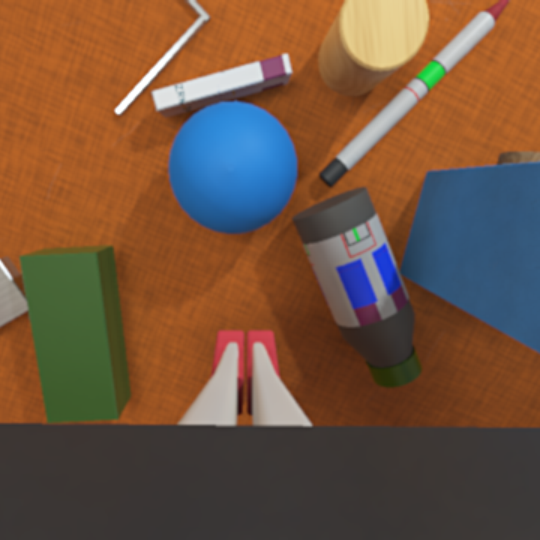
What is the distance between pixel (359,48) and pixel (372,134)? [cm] 6
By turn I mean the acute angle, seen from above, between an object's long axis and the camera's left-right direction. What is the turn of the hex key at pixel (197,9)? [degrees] 44
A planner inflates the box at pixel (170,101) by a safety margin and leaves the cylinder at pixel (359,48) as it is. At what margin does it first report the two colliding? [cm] 2
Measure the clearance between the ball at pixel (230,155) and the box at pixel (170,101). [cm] 1
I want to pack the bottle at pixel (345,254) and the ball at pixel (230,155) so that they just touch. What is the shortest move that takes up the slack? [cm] 1
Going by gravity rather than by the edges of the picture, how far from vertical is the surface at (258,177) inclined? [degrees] 66
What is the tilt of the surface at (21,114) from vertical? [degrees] 90
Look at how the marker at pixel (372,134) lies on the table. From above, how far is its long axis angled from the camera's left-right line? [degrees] 45
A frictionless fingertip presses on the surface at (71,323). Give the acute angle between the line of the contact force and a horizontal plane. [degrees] 90
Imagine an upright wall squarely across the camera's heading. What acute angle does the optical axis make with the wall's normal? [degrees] 78
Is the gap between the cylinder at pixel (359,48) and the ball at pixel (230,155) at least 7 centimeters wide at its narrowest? no
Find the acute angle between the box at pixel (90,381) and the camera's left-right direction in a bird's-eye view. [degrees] 88
